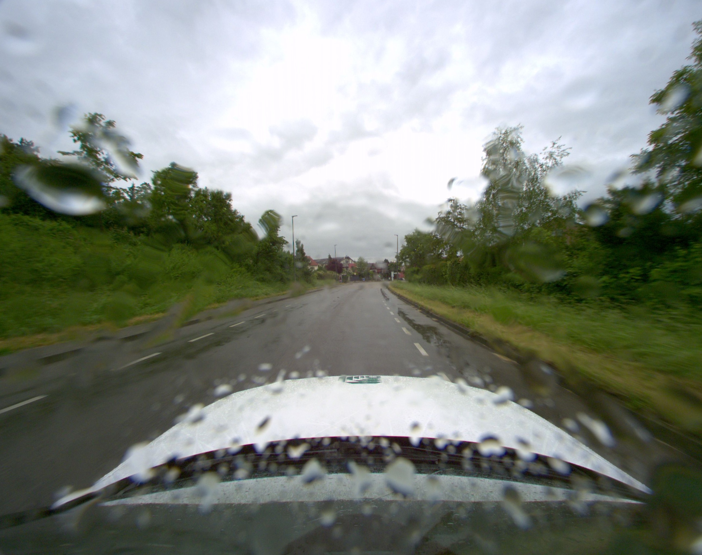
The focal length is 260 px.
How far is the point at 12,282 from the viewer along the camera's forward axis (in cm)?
807

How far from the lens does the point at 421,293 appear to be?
683 inches

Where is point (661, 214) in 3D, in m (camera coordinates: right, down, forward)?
(7.58, -1.51, 6.51)

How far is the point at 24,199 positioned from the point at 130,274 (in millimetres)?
11013

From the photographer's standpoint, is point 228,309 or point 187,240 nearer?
point 228,309

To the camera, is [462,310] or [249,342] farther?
[462,310]

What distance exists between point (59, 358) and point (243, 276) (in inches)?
714

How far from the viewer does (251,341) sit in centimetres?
635

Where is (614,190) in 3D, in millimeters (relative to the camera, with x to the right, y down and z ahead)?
(8062, -2631, 8194)

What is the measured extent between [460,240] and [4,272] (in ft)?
63.3

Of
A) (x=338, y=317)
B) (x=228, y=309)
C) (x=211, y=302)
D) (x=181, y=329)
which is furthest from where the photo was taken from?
(x=211, y=302)

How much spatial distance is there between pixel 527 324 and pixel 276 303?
13.5m

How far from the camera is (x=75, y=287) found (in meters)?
9.70

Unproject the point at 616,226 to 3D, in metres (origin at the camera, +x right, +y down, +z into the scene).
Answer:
(7.41, -1.39, 7.46)

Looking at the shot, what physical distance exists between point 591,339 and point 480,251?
13.1m

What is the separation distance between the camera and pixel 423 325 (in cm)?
827

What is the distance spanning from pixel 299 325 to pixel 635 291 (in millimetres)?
9475

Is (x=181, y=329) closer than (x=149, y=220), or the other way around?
(x=181, y=329)

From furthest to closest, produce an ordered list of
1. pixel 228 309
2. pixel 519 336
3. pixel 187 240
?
pixel 187 240, pixel 228 309, pixel 519 336

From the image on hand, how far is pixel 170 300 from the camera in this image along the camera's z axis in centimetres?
1174

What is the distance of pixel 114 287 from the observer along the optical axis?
10.5 metres

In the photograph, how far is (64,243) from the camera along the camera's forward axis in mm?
11435

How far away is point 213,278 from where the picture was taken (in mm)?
17842
